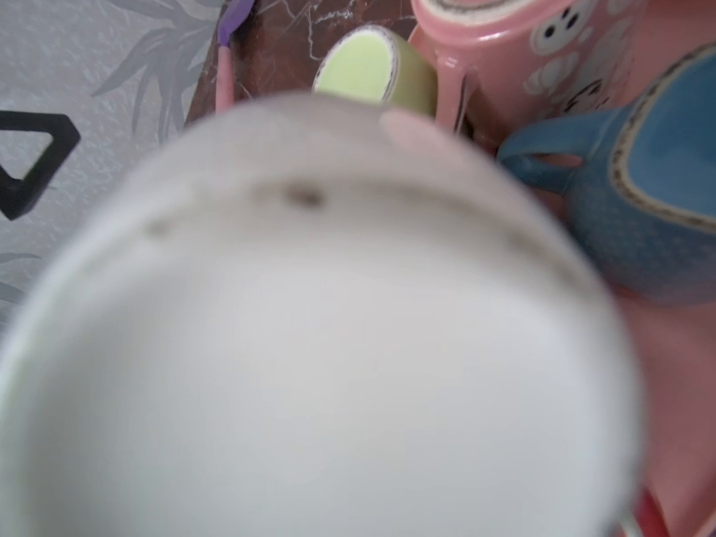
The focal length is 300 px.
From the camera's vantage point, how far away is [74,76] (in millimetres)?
443

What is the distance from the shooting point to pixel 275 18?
1.271 feet

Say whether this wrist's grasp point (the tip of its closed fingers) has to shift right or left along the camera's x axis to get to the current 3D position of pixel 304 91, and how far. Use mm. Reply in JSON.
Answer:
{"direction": "left", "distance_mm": 54}

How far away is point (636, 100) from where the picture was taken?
0.102 meters

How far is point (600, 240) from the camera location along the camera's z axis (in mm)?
131

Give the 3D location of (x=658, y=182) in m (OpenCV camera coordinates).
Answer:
(0.088, -0.024, 0.096)

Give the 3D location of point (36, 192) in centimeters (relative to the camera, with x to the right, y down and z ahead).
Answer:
(-21.7, -4.8, 18.9)

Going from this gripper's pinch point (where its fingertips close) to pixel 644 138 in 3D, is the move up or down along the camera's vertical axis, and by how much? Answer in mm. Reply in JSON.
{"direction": "up", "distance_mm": 88}

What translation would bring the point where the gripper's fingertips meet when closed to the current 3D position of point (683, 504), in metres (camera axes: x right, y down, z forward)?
(0.164, 0.055, 0.063)

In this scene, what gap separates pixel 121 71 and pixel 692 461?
0.753 meters

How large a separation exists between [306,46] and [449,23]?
289 millimetres

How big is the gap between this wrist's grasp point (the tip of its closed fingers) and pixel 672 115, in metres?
0.135

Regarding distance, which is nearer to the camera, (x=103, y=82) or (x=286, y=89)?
(x=286, y=89)

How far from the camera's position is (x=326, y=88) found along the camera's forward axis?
176mm

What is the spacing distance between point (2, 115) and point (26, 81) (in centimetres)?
40.1

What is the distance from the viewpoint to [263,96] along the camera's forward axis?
0.385m

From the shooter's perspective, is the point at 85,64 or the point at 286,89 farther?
the point at 85,64

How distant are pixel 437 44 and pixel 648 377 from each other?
0.188 m

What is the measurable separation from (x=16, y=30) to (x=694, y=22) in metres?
0.702

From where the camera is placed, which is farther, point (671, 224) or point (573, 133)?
point (573, 133)

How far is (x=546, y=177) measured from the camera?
182mm

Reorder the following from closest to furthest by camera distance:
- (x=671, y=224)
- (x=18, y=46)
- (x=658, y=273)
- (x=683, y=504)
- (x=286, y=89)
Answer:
(x=671, y=224), (x=658, y=273), (x=683, y=504), (x=286, y=89), (x=18, y=46)

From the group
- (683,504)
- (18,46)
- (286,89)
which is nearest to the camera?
(683,504)

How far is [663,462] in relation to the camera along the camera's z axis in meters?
0.161

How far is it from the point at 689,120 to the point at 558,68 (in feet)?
0.175

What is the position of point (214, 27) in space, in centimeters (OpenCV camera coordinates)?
(-26.6, -41.5, 54.1)

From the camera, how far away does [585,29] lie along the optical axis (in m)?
0.116
